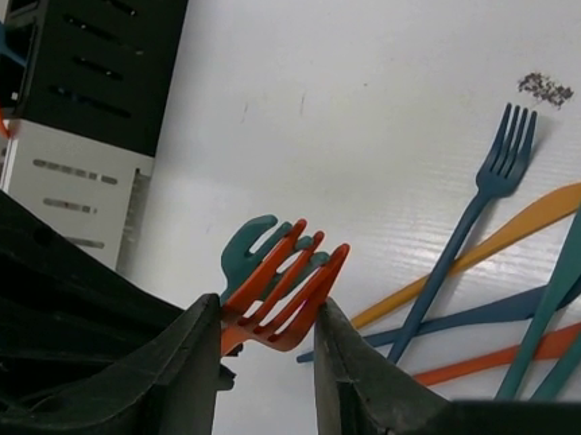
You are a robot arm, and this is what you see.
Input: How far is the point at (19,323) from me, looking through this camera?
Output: Roughly 16.6 centimeters.
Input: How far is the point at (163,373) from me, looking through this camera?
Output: Roughly 8.9 centimeters.
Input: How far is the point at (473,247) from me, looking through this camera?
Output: Roughly 29.0 centimeters.
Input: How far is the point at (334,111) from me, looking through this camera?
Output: Roughly 37.8 centimeters.
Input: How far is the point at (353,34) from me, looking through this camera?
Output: Roughly 37.9 centimeters.
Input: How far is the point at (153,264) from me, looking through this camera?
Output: Roughly 50.0 centimeters.
